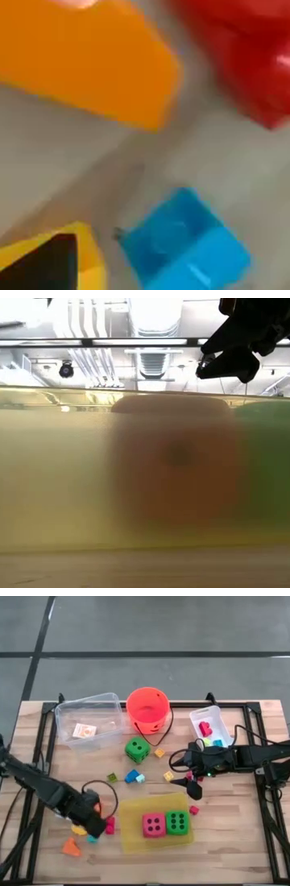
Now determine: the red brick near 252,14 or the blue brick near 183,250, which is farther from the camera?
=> The blue brick.
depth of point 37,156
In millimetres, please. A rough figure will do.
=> ~173 mm.
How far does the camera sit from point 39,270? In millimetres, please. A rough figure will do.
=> ~86 mm.
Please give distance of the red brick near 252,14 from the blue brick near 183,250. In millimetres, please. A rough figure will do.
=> ~72 mm.
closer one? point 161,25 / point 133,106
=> Point 133,106.
